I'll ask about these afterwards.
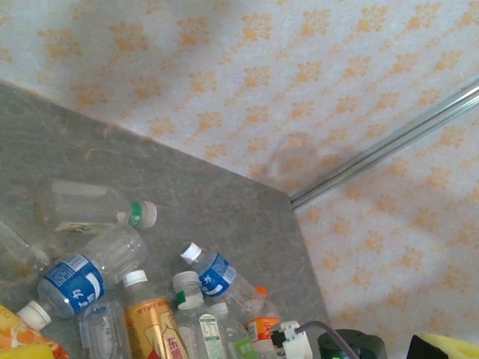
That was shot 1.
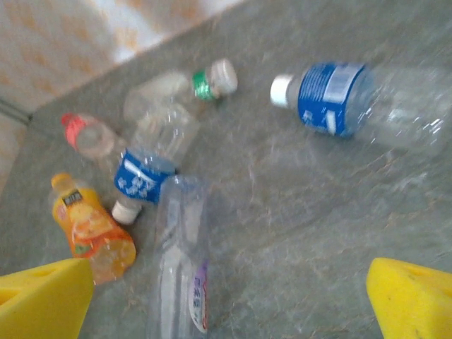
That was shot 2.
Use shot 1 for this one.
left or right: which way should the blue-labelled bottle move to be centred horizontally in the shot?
right
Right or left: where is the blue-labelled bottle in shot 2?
right
